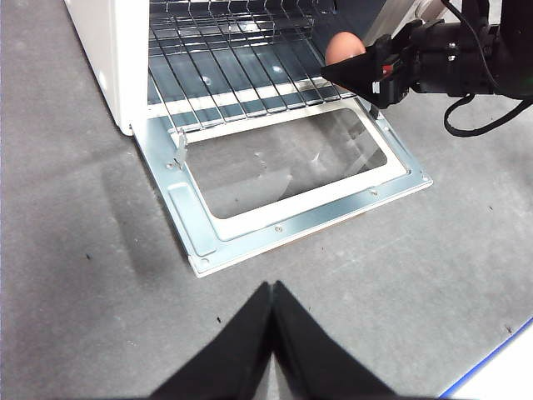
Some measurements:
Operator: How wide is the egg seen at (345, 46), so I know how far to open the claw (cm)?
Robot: 3.7
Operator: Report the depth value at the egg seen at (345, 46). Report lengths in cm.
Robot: 40.9
